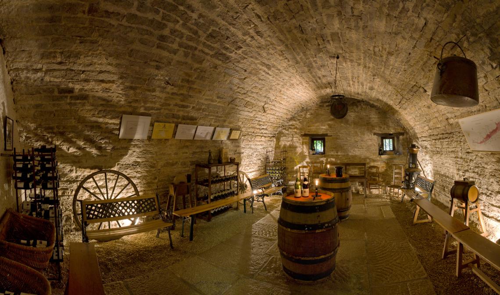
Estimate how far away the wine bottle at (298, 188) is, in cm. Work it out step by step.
Edge pixels: (297, 177), (297, 197)
Real size ≈ 25.1 cm
Size in pixels = 197 - 177 = 20 px
Focal length ≈ 250 px
Distance from the camera = focal length × real size / size in pixels = 250 × 25.1 / 20 = 313.8 cm
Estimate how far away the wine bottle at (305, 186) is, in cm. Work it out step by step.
Edge pixels: (305, 176), (305, 197)
Real size ≈ 25.8 cm
Size in pixels = 197 - 176 = 21 px
Distance from the camera = focal length × real size / size in pixels = 250 × 25.8 / 21 = 307.1 cm
